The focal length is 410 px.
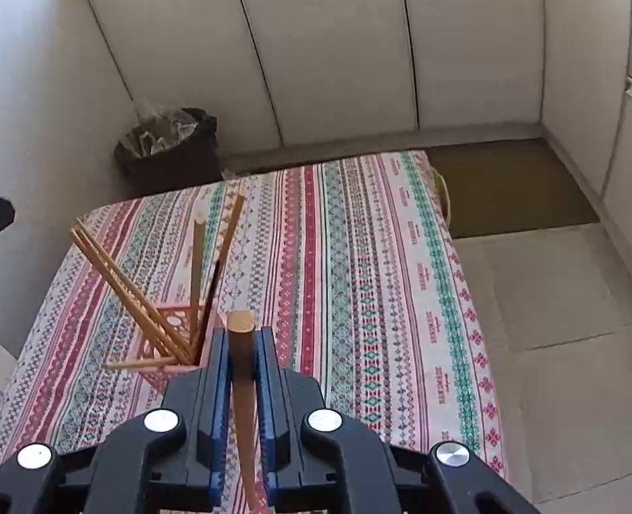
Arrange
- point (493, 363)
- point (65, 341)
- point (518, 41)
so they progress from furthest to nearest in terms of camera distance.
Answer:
point (518, 41) → point (493, 363) → point (65, 341)

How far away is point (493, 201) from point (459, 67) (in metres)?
0.362

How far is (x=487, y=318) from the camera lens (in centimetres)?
76.7

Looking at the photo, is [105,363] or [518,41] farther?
[518,41]

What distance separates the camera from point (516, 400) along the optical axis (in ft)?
2.097

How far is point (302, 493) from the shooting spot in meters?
0.069

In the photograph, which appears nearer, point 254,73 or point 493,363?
point 493,363

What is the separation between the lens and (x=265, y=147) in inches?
45.82

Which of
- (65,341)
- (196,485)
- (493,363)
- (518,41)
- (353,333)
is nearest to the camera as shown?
(196,485)

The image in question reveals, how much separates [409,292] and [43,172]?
0.720 metres

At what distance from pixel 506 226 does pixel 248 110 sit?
747 mm

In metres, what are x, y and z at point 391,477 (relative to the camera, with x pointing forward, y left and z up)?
(0.067, -0.015, -0.040)

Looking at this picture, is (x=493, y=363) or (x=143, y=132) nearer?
(x=493, y=363)

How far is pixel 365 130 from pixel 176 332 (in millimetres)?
903

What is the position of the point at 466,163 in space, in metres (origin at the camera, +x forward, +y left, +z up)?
(1.109, -0.443, 0.262)

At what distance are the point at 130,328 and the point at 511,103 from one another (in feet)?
3.670

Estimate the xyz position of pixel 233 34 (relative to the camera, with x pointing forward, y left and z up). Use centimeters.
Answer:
(91.2, 19.0, 56.3)

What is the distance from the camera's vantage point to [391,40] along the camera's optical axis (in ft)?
3.029

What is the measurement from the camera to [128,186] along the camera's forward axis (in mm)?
1001

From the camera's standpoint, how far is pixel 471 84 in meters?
1.001

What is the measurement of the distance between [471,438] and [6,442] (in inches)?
20.79

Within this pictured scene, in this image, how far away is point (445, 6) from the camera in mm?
847

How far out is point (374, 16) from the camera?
2.882 feet
